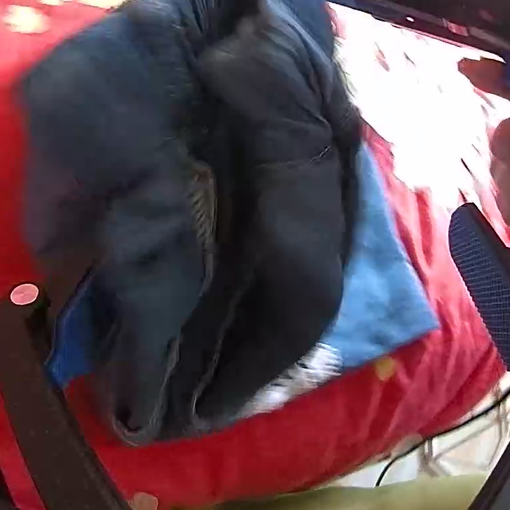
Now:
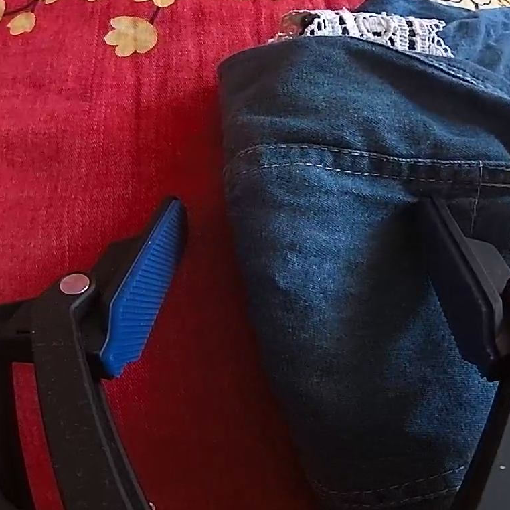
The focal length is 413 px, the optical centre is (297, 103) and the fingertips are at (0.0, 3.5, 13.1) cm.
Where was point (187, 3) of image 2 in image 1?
[67, 5]
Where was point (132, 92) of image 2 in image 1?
[26, 57]
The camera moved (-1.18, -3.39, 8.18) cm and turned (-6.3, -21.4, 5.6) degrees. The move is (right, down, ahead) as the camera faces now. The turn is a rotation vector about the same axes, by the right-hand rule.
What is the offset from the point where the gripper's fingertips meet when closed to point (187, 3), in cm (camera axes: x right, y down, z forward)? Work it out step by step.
Same point in image 1: (67, 5)
Lens distortion: too large to triangulate
Depth by eye: about 17.8 cm
Right of the camera: about -5.0 cm
Down from the camera: about -4.5 cm
Offset = (right, down, depth) - fingertips = (-5.0, -4.5, 17.8) - (0.0, 3.5, 13.1) = (-5.0, -8.0, 4.7) cm
Is that point where the fingertips would close? no
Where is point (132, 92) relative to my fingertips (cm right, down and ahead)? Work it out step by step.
Same point in image 1: (26, 57)
Lens distortion: too large to triangulate
Depth by eye: about 14.9 cm
Right of the camera: about -6.3 cm
Down from the camera: about -0.4 cm
Offset = (right, down, depth) - fingertips = (-6.3, -0.4, 14.9) - (0.0, 3.5, 13.1) = (-6.3, -3.9, 1.8) cm
Is that point where the fingertips would close? no
